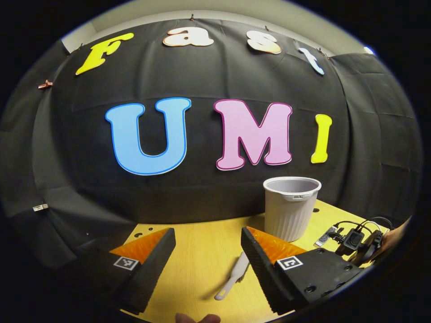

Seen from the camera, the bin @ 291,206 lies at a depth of 39 cm.
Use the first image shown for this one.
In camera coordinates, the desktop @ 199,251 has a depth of 43 cm.
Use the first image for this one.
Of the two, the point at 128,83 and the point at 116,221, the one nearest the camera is the point at 128,83.
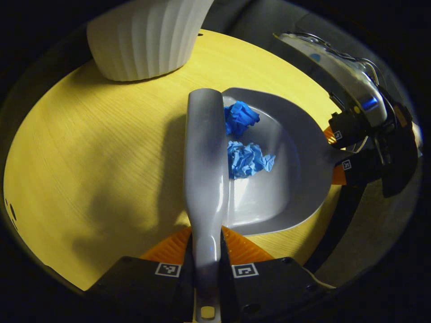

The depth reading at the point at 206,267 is 7 cm.
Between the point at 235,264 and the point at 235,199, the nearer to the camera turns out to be the point at 235,264.
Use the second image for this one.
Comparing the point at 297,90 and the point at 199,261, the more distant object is the point at 297,90.
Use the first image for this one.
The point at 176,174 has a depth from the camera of 49 cm.
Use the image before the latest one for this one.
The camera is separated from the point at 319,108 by 53 cm.
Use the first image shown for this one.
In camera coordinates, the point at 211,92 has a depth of 45 cm.
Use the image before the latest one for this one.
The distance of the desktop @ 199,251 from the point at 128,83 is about 76 cm.
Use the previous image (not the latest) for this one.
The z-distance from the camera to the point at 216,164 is 50 cm.
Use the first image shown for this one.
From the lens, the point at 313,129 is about 55 cm away.
